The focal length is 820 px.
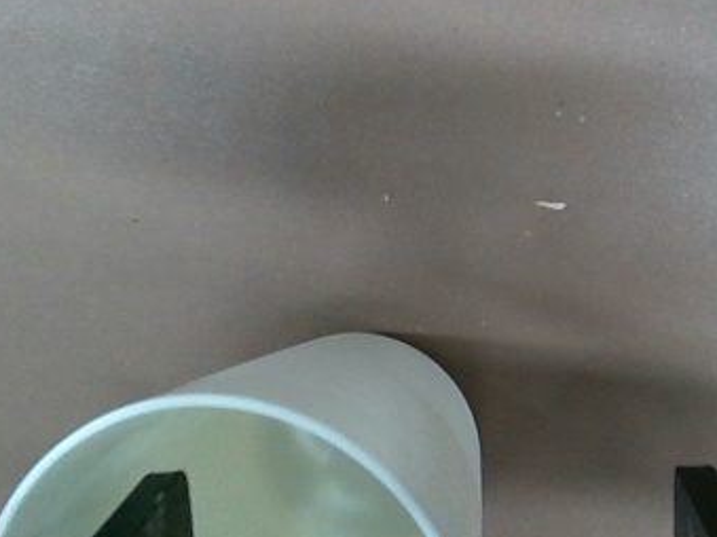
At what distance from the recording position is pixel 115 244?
21.5 cm

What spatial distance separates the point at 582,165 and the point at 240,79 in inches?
3.32

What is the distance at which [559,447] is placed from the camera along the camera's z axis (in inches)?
7.44

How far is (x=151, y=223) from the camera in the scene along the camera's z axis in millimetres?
212

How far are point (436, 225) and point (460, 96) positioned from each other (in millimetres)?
30

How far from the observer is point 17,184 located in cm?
22.1

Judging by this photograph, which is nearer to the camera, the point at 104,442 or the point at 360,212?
the point at 104,442

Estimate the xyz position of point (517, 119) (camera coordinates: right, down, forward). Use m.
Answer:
(0.036, -0.034, 0.181)

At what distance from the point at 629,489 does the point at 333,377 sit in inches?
3.17

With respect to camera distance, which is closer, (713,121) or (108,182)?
(713,121)

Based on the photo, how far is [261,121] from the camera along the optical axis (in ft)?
0.655

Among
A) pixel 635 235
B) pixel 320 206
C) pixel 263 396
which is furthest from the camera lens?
pixel 320 206

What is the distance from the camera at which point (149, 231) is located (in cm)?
21.2

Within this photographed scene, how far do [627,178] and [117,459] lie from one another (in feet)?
0.381

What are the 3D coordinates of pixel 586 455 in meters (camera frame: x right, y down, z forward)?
(0.053, 0.043, 0.187)

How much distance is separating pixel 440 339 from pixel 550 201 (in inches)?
1.63

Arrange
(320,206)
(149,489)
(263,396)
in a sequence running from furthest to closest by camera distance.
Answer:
(320,206) > (149,489) > (263,396)

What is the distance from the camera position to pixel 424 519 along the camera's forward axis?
118mm

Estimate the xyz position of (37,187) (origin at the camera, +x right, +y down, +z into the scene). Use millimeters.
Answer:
(-80, -21, 219)

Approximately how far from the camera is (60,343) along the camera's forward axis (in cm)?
22.3

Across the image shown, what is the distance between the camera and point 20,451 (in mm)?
231

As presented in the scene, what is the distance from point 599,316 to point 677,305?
0.018 m

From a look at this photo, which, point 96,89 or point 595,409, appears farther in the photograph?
point 96,89
